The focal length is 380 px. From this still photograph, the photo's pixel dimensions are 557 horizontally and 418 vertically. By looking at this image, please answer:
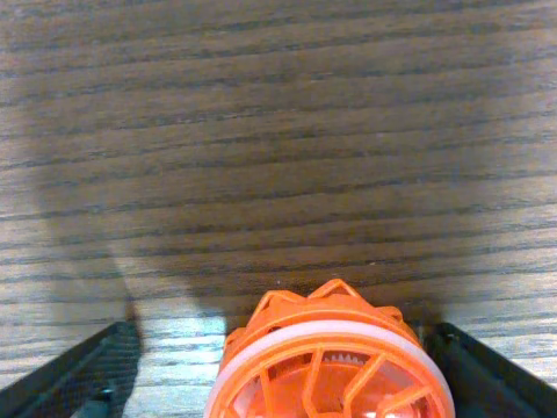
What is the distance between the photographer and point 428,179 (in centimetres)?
8.7

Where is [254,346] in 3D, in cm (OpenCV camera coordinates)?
(-0.5, 2.6, 7.2)

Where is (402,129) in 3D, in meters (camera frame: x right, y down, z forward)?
(0.027, -0.018, 0.084)

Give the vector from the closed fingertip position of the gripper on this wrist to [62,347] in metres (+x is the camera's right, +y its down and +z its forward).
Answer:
(-0.057, 0.003, 0.005)

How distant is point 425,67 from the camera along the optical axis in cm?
8.0

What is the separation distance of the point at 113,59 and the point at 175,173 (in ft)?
0.089

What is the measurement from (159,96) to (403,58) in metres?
0.053

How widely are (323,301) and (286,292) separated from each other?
0.047 feet

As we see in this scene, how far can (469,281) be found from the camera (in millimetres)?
94

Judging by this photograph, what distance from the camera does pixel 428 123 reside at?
3.28 inches

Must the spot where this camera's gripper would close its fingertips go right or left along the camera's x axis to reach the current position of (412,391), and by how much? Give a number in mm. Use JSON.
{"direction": "right", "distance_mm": 26}

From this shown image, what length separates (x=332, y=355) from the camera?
69 millimetres

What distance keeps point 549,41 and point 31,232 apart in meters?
0.125

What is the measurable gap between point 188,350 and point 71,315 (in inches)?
1.25

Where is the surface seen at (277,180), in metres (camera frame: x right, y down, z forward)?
(0.000, -0.007, 0.087)

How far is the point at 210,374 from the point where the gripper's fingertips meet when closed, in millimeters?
21

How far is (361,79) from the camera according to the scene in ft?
0.265

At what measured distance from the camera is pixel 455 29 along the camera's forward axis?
0.256ft

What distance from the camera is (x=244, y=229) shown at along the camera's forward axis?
90 millimetres

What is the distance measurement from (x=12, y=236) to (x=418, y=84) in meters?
0.102

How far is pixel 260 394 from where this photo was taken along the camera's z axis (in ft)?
0.228
